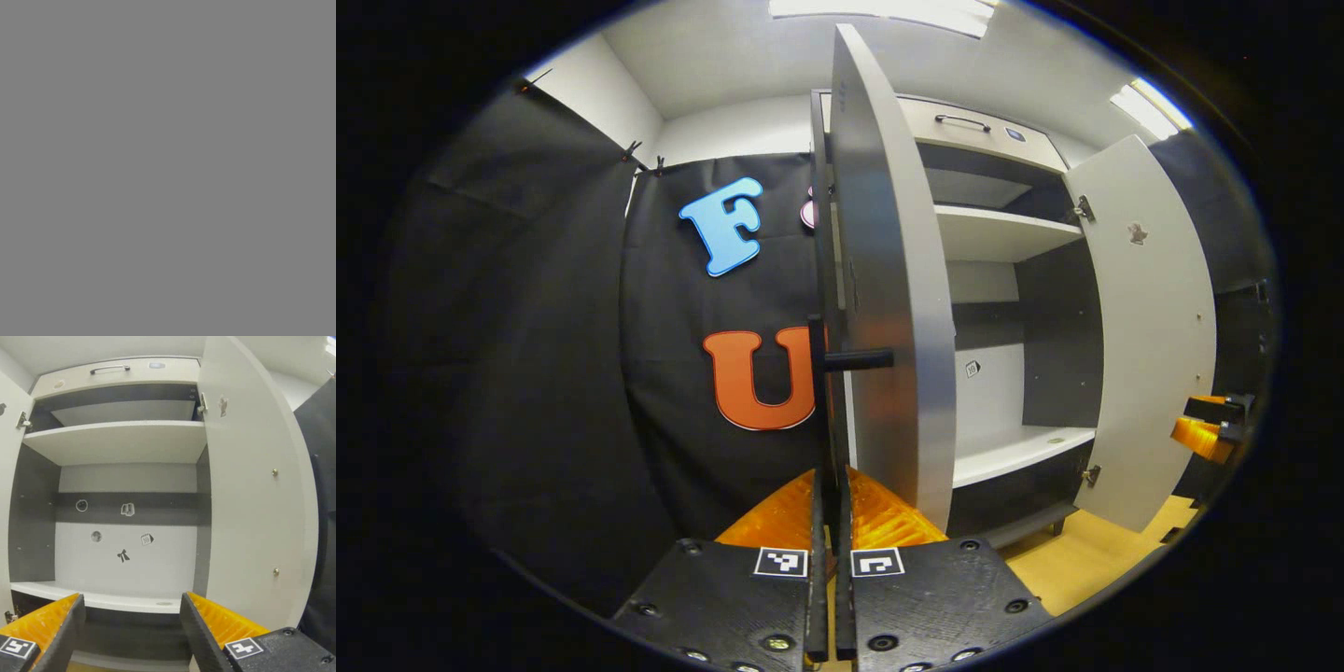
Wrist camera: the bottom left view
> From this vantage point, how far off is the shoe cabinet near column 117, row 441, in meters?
0.477
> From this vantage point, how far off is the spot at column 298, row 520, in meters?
0.124
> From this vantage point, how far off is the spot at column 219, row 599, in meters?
0.273
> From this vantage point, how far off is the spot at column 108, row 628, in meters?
0.472
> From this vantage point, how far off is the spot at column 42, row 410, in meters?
0.452
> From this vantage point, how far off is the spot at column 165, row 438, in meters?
0.464
